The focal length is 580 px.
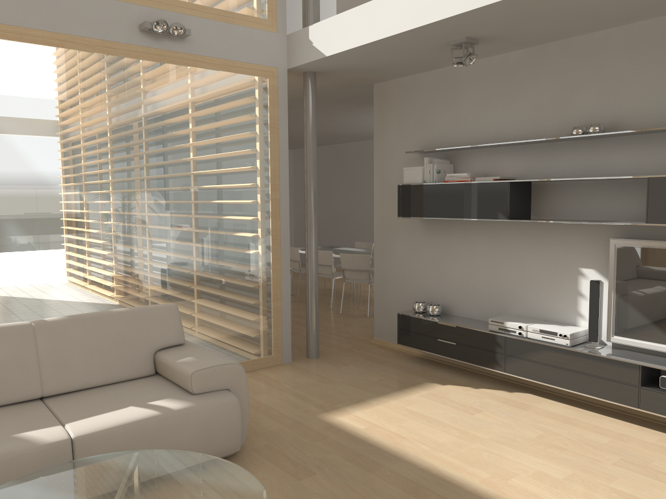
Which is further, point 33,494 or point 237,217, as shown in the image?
point 237,217

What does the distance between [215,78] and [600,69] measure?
295 centimetres

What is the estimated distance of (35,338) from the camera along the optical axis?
3.28m

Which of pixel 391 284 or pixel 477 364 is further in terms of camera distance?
pixel 391 284

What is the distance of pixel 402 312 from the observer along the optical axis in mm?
5432

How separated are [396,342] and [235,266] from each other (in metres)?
1.92

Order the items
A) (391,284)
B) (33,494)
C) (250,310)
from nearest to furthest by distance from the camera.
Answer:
(33,494), (250,310), (391,284)

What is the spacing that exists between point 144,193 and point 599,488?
363 cm

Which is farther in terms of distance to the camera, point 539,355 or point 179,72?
point 179,72

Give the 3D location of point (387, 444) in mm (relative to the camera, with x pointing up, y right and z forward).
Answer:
(-1218, 344, 3606)

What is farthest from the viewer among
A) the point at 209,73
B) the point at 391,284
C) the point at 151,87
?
the point at 391,284

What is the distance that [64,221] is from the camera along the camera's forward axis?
13.5 feet

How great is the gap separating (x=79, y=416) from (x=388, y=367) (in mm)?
2905

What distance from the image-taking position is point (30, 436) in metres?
2.73

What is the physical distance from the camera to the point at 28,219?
398 centimetres

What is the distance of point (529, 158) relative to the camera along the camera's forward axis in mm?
4576

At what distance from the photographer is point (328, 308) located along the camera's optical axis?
804 cm

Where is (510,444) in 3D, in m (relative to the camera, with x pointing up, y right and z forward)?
(-1.21, 1.10, 3.58)

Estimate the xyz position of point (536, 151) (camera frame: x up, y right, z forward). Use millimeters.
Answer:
(772, 1598, 4519)

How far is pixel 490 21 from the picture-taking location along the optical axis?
3.83 metres

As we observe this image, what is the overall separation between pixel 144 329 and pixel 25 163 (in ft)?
4.77

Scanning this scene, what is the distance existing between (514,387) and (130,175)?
3.46m

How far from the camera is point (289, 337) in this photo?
5402 millimetres
